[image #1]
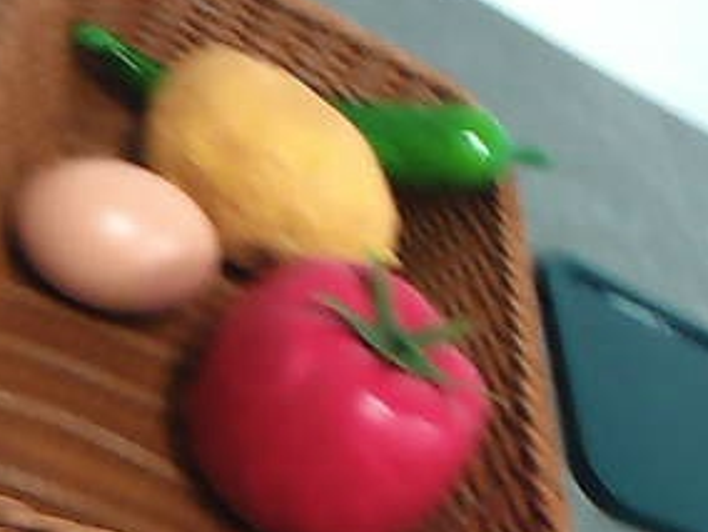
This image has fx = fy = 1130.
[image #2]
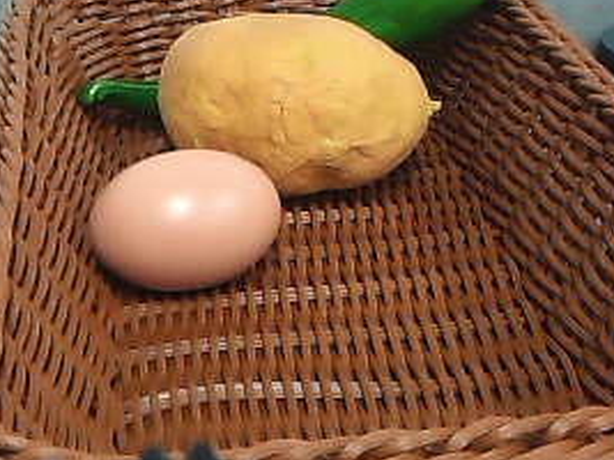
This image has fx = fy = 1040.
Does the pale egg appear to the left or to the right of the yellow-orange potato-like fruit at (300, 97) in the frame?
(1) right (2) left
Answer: 2
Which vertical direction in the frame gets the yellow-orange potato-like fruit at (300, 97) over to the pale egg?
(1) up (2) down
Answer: 2
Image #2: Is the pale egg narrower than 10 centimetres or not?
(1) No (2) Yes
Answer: 2
